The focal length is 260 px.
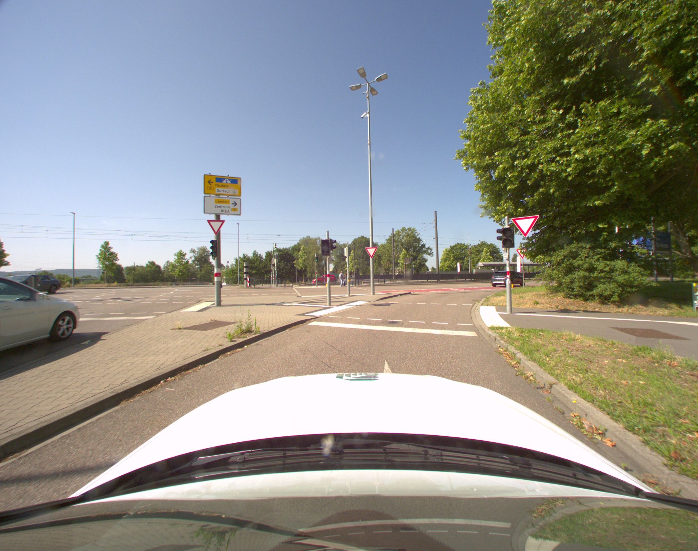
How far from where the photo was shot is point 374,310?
35.4ft

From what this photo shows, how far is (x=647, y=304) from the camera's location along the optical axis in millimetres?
10351

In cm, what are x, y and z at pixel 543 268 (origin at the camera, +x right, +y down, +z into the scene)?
(947, -28, 1305)

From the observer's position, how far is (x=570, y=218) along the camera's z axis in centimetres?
1182

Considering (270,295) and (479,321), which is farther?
(270,295)

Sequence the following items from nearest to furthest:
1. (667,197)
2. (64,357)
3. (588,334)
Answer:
1. (64,357)
2. (588,334)
3. (667,197)

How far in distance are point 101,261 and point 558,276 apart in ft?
207

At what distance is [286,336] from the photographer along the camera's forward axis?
6.38m

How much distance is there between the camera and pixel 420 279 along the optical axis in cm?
3115

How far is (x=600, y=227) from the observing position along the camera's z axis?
12598 millimetres

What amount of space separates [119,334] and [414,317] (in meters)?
8.07

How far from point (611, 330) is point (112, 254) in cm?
6344

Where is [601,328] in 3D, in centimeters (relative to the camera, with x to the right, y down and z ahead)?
(631, 138, 666)

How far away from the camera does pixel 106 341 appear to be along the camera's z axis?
5517mm

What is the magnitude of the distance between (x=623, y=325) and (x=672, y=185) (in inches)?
570

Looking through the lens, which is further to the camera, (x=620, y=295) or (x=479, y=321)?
(x=620, y=295)

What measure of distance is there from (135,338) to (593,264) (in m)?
15.8

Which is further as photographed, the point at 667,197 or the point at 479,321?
the point at 667,197

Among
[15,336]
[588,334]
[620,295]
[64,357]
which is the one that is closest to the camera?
[64,357]

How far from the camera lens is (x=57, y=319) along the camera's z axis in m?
5.71

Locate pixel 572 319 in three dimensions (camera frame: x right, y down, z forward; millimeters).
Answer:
(6783, 1388, 8110)

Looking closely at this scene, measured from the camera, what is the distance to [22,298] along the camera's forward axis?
510 centimetres

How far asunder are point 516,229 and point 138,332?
12.3 metres
